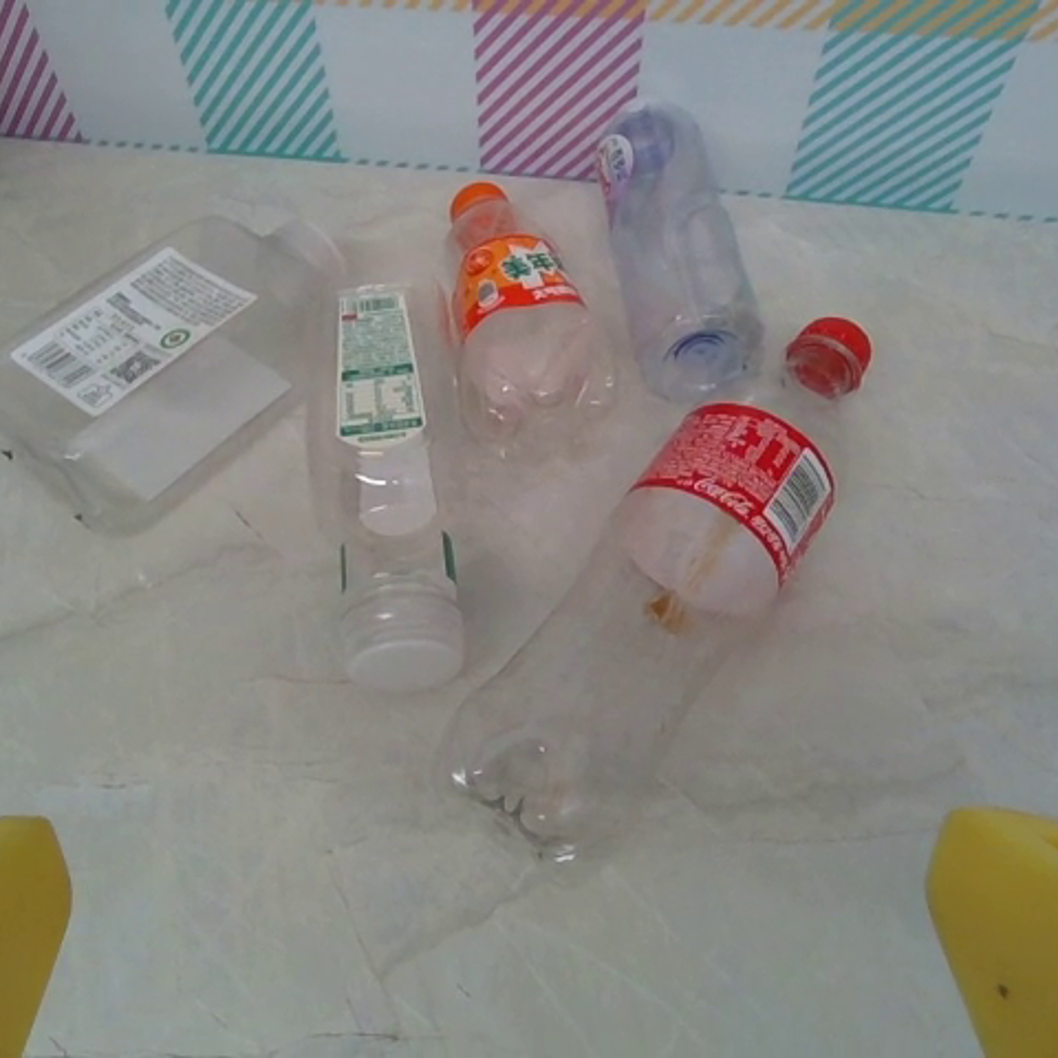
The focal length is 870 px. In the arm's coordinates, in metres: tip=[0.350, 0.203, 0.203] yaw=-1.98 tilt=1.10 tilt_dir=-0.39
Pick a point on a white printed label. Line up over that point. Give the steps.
White printed label: at (139, 375)
Where the gripper would land: (518, 1057)
Gap right in the picture ≈ -0.140 m
Gap up in the picture ≈ 0.222 m
Picture right, in the arm's axes = (cos(yaw), sin(yaw)) = (cos(-1.98), sin(-1.98)) = (-0.398, -0.917)
Picture up, in the arm's axes = (-sin(yaw), cos(yaw)) = (0.917, -0.398)
Move = gap right × picture right + gap up × picture up = -0.140 × (-0.398, -0.917) + 0.222 × (0.917, -0.398) = (0.259, 0.040) m
Target = tip + move = (0.350, 0.203) + (0.259, 0.040) = (0.609, 0.243) m
Length of the move = √(0.259² + 0.040²) = 0.262 m
Lined up before moving (within 0.02 m)? 0.262 ≥ 0.02, so no
